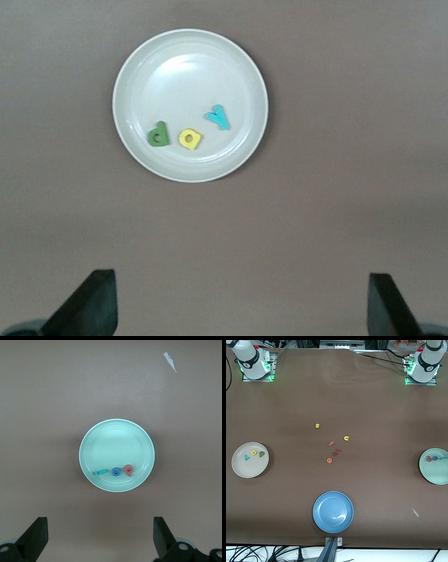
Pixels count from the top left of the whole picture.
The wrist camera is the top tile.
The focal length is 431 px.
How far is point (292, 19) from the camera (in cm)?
56.4
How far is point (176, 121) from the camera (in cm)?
57.5
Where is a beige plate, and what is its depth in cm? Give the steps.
Position in the image: (189, 67)
Opposite edges: (112, 106), (268, 106)
Apparent size = 268 - 112 = 156 px
True size ≈ 20.2 cm
Distance = focal length · true size / apparent size = 431 · 20.2 / 156 = 55.8 cm
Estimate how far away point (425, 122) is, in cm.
58.4
